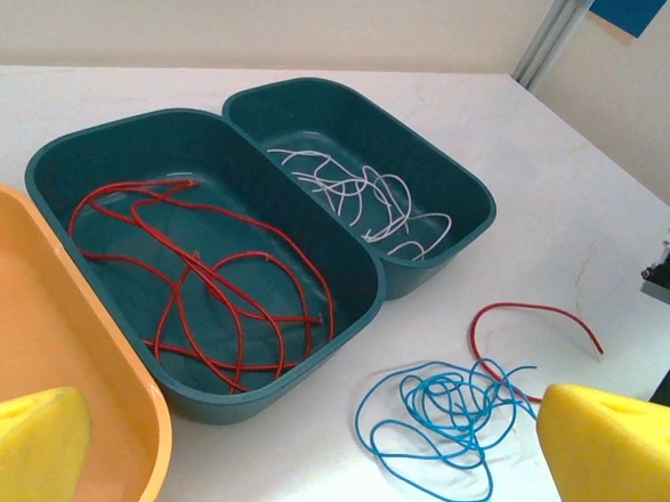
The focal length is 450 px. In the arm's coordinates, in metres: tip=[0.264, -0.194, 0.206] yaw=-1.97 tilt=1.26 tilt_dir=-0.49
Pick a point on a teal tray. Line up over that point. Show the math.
Teal tray: at (111, 128)
Spot straight below the gripper: below the image
Offset right in the image ≈ -0.126 m
Offset up in the image ≈ 0.263 m
Image right, in the arm's axes = (cos(yaw), sin(yaw)) = (cos(-1.97), sin(-1.97)) = (-0.389, -0.921)
Image up, in the arm's axes = (-sin(yaw), cos(yaw)) = (0.921, -0.389)
Move = offset right × image right + offset up × image up = -0.126 × (-0.389, -0.921) + 0.263 × (0.921, -0.389) = (0.291, 0.014) m
Target = tip + move = (0.264, -0.194) + (0.291, 0.014) = (0.555, -0.180) m
Length of the move = √(0.291² + 0.014²) = 0.291 m
Lined up already (within 0.02 m)? 0.291 ≥ 0.02, so no
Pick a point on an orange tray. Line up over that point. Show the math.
Orange tray: at (8, 312)
Spot straight below the gripper: below the image
Offset right in the image ≈ -0.156 m
Offset up in the image ≈ 0.133 m
Image right, in the arm's axes = (cos(yaw), sin(yaw)) = (cos(-1.97), sin(-1.97)) = (-0.389, -0.921)
Image up, in the arm's axes = (-sin(yaw), cos(yaw)) = (0.921, -0.389)
Move = offset right × image right + offset up × image up = -0.156 × (-0.389, -0.921) + 0.133 × (0.921, -0.389) = (0.183, 0.092) m
Target = tip + move = (0.264, -0.194) + (0.183, 0.092) = (0.447, -0.102) m
Length of the move = √(0.183² + 0.092²) = 0.205 m
Lined up already (within 0.02 m)? 0.205 ≥ 0.02, so no
